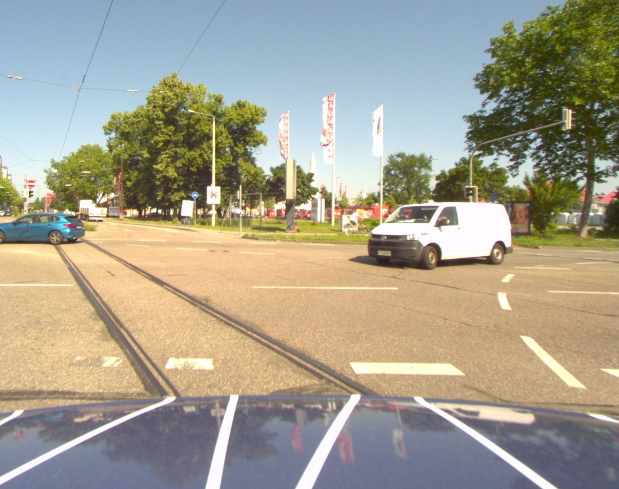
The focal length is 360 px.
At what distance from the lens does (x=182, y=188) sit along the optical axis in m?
50.4

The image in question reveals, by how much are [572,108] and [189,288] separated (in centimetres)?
2245

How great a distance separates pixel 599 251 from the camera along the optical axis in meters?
20.8

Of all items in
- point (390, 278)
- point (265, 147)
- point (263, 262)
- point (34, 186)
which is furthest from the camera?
point (265, 147)

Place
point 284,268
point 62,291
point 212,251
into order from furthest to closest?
point 212,251 > point 284,268 > point 62,291

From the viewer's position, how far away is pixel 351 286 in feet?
30.3

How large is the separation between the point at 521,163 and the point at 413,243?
17.8 metres

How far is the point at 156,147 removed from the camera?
53133mm

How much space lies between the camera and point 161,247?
619 inches

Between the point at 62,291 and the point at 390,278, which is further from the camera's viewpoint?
the point at 390,278

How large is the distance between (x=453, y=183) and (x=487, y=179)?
2.71 m

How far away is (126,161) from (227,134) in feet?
94.1

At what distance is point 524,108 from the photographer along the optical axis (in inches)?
882

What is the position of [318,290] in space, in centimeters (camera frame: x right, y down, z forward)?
(9, 103, 859)

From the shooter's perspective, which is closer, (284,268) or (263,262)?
(284,268)

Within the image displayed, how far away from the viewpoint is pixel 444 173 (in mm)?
38438

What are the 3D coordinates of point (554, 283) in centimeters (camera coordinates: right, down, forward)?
(619, 96, 1117)

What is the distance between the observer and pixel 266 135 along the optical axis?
52.2 meters

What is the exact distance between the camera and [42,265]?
31.2 feet

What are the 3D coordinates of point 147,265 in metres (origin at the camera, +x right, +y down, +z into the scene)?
(-5.06, 0.67, 10.38)

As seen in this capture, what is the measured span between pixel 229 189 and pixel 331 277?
144ft

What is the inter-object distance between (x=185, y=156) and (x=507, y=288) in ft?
159

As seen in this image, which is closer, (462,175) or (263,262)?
(263,262)
